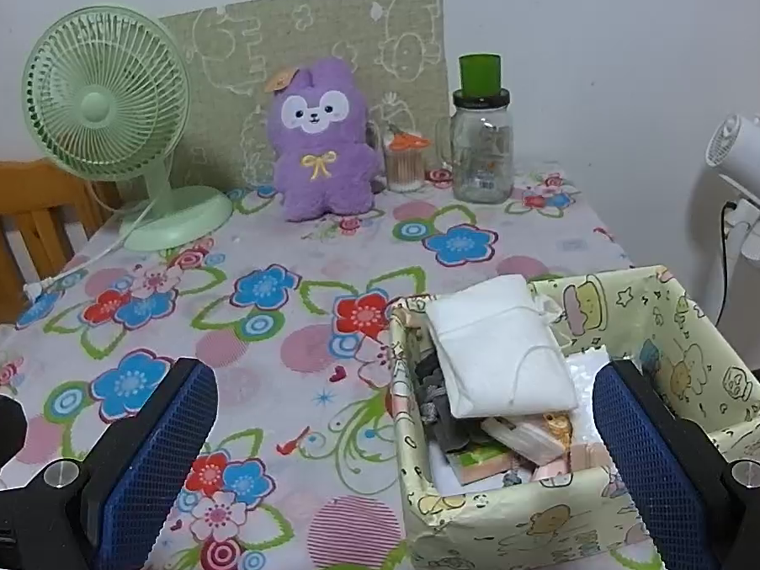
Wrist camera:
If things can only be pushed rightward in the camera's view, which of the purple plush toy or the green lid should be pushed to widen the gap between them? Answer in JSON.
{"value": "the green lid"}
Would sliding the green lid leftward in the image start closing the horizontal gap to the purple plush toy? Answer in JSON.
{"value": "yes"}
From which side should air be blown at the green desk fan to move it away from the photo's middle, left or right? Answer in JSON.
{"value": "right"}
